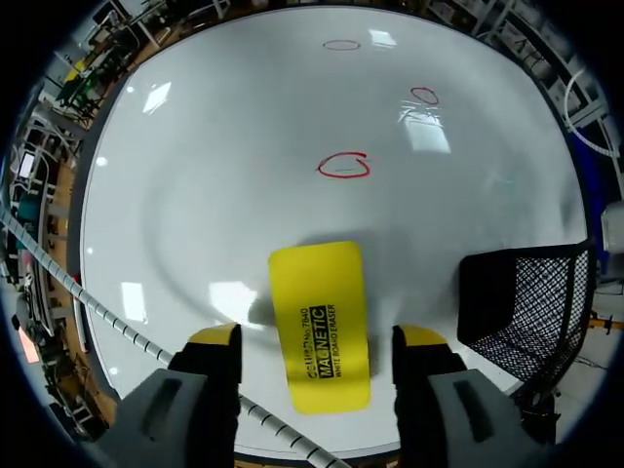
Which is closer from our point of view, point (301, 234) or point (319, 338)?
point (319, 338)

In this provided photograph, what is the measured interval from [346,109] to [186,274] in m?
0.179

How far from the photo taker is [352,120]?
13.9 cm

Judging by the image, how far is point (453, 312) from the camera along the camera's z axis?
124 millimetres

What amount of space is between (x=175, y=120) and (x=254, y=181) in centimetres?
12.9

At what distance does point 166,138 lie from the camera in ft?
0.474

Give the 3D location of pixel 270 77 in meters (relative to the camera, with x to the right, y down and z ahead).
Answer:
(-0.044, -0.151, 0.146)

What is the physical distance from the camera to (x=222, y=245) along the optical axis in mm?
134

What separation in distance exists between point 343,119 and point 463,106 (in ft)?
0.451

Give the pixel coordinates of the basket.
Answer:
(526, 293)

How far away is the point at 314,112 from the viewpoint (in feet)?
0.460

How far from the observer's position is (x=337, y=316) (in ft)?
0.337

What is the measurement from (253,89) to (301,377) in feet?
0.746

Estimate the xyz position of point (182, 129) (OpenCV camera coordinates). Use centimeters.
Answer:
(-12.8, -10.4, 14.4)

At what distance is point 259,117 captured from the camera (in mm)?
141

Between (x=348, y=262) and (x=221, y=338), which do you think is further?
(x=348, y=262)

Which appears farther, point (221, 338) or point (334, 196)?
point (334, 196)

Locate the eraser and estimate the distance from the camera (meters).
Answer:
(321, 327), 0.102 meters

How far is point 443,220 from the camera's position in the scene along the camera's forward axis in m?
0.130
